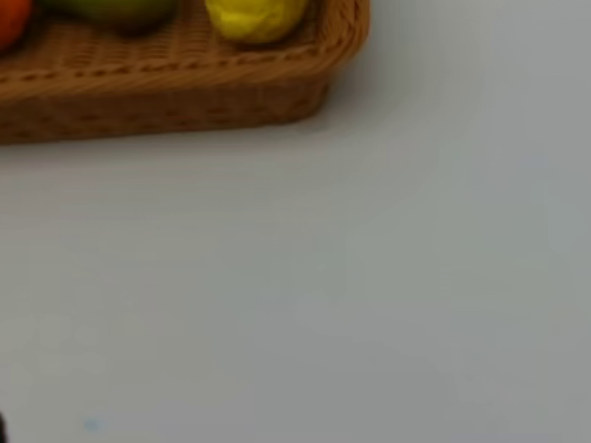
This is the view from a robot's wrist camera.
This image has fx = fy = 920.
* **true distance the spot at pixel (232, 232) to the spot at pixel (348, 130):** 9.9cm.
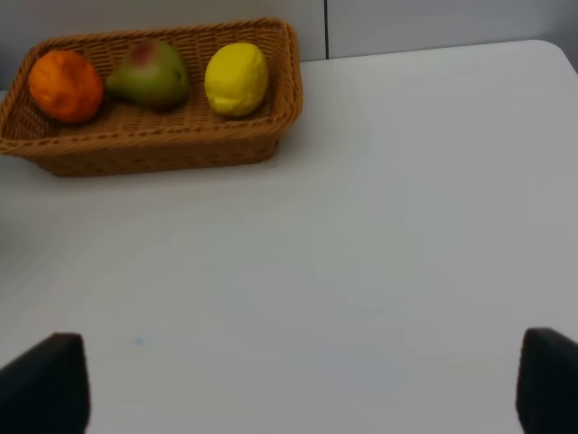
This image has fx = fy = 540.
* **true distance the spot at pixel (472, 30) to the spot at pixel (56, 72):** 46.7cm.
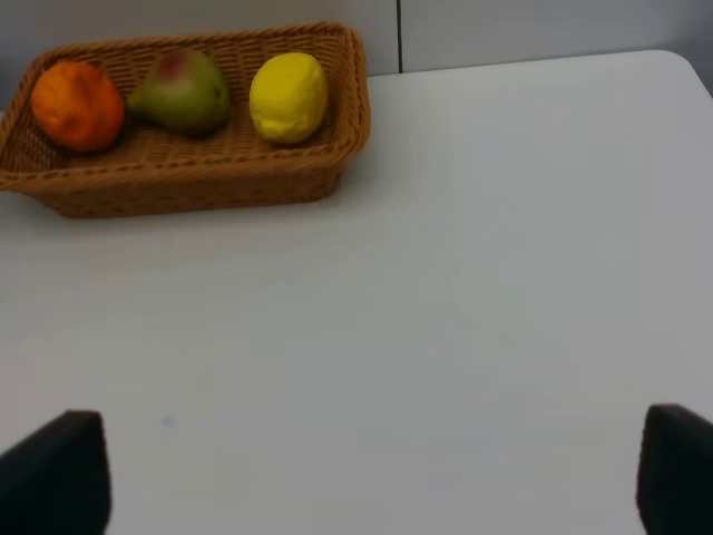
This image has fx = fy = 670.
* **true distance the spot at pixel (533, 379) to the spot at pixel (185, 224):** 30.0cm.
